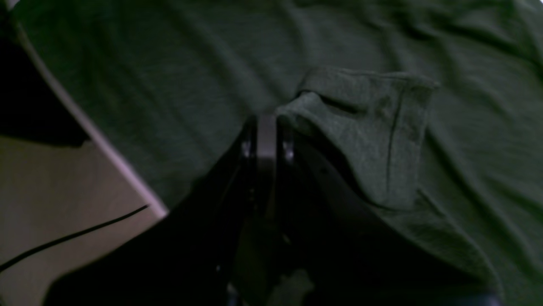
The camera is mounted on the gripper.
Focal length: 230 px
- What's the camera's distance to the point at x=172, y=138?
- Approximately 203 millimetres.
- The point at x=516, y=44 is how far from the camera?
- Approximately 177 millimetres.
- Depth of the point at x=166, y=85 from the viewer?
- Approximately 208 millimetres.
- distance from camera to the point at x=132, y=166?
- Approximately 207 millimetres.
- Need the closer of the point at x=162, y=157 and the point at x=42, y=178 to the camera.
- The point at x=162, y=157.
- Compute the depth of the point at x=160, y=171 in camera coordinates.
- Approximately 202 millimetres.
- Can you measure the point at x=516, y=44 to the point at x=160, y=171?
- Approximately 305 millimetres.
